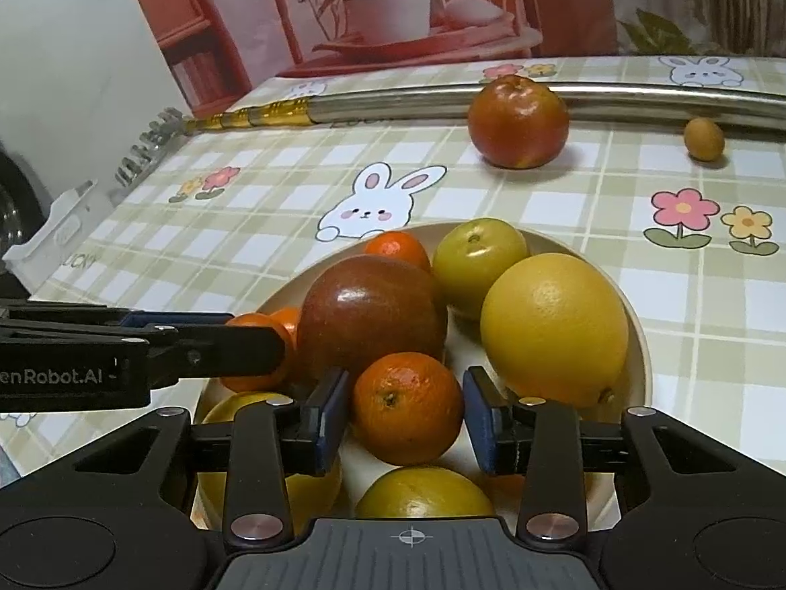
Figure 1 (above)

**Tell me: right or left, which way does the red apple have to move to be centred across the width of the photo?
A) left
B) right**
A) left

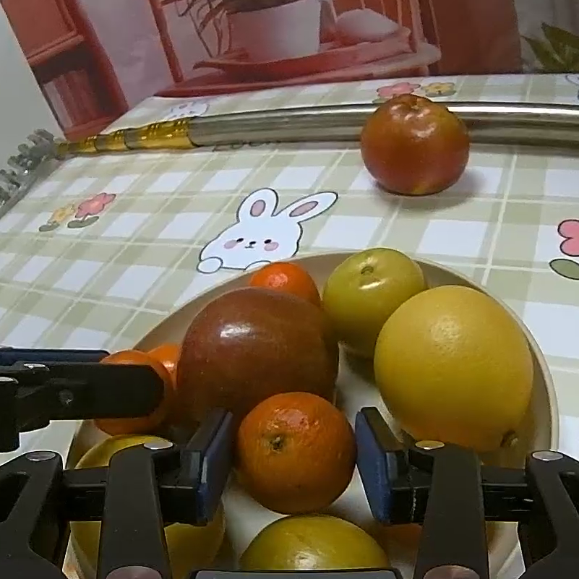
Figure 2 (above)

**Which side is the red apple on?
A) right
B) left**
A) right

